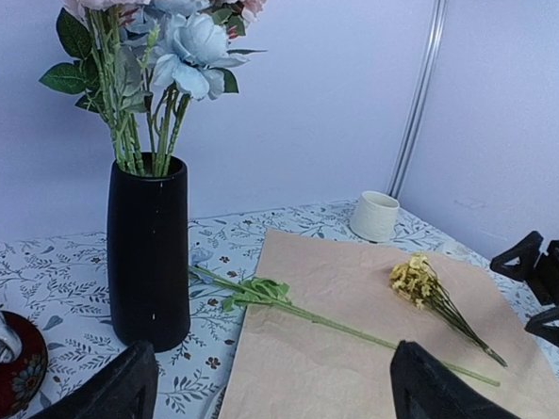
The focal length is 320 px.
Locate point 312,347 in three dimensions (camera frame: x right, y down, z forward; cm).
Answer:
(4.3, 17.7, 38.5)

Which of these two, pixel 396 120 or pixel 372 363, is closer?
pixel 372 363

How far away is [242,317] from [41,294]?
0.944 feet

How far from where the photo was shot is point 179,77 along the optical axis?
0.678ft

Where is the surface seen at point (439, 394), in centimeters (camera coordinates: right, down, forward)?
(3.9, 4.5, 6.3)

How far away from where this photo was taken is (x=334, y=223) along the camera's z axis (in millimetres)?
734

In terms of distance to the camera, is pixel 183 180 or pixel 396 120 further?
pixel 396 120

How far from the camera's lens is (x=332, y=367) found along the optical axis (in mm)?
358

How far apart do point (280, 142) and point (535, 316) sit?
55.8 cm

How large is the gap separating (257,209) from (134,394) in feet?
2.092

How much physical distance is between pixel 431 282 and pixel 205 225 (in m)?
0.431

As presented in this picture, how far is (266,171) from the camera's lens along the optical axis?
0.678 m

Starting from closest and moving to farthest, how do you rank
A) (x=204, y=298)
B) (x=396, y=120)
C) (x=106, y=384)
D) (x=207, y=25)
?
(x=106, y=384) → (x=207, y=25) → (x=204, y=298) → (x=396, y=120)

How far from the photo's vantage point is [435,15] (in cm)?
74.9

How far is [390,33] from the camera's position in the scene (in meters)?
0.702

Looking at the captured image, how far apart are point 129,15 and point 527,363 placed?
0.690 meters

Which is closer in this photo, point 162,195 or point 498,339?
point 162,195

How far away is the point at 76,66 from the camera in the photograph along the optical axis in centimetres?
20.7

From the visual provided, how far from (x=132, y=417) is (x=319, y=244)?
56.5 centimetres

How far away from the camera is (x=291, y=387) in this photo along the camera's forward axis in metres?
0.323

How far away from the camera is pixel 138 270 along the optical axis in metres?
0.275

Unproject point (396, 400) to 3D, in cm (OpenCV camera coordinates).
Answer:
(3.9, 6.3, 8.9)

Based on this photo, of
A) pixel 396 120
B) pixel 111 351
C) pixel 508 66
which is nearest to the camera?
pixel 111 351
